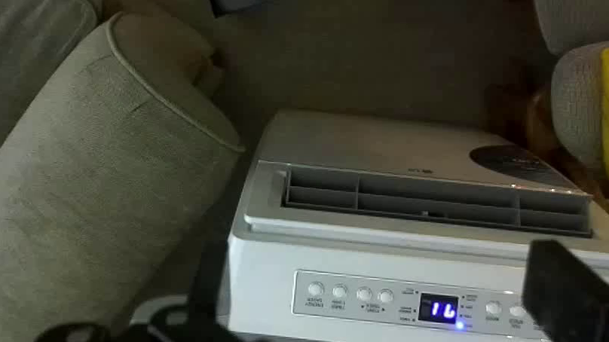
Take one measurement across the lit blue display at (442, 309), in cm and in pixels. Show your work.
True size ~ 4.1 cm
Endpoints: (418, 307), (457, 311)
Apparent size = sqrt((457 - 418)**2 + (311 - 307)**2) = 39 px
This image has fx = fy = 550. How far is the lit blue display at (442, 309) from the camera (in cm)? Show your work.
Distance = focal length * true size / apparent size = 550 * 4.1 / 39 = 57.8 cm
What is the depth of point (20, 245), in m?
0.727
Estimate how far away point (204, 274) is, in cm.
13.4
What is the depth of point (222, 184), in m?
0.764
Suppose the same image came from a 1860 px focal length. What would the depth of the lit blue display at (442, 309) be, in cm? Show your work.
Distance = focal length * true size / apparent size = 1860 * 4.1 / 39 = 195.5 cm
